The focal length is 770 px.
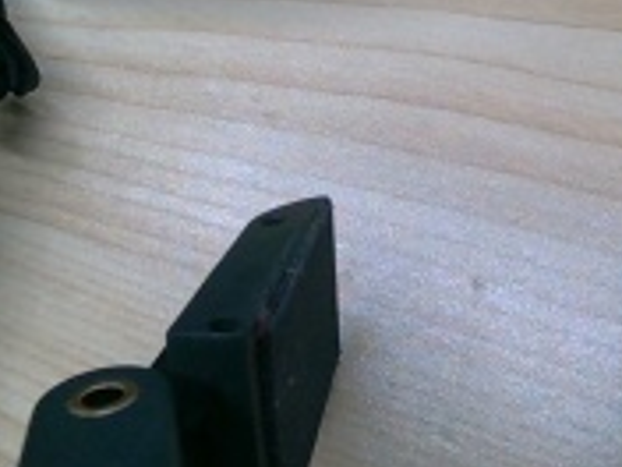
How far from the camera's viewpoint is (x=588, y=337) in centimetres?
10.3

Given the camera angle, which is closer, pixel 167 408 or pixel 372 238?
pixel 167 408

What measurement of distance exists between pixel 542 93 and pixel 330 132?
0.118 feet

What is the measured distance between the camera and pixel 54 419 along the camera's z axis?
64 mm

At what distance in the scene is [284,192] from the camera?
0.124 meters

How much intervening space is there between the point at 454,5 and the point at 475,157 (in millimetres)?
34

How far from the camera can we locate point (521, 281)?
0.109 metres

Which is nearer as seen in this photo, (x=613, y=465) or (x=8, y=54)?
(x=613, y=465)

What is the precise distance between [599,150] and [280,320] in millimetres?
70

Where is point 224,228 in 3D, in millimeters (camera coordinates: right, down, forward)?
(-13, -1, 123)

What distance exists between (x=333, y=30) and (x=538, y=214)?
0.052 metres

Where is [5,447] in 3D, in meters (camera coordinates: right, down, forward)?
(-0.040, 0.028, 0.112)

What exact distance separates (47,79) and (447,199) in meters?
0.074

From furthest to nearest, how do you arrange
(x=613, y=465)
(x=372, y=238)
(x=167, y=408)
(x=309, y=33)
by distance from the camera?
1. (x=309, y=33)
2. (x=372, y=238)
3. (x=613, y=465)
4. (x=167, y=408)

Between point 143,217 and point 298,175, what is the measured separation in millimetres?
25

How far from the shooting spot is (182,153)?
13.1 cm

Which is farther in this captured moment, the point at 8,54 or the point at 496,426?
the point at 8,54

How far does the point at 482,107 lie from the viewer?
126mm

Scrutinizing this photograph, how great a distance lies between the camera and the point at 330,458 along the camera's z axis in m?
0.102

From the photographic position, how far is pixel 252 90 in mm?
135

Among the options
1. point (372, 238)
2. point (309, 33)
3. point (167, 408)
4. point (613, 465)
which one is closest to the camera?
point (167, 408)

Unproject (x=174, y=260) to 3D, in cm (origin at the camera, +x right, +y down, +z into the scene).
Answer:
(-2.0, 0.4, 12.2)

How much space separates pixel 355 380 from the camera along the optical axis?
107mm
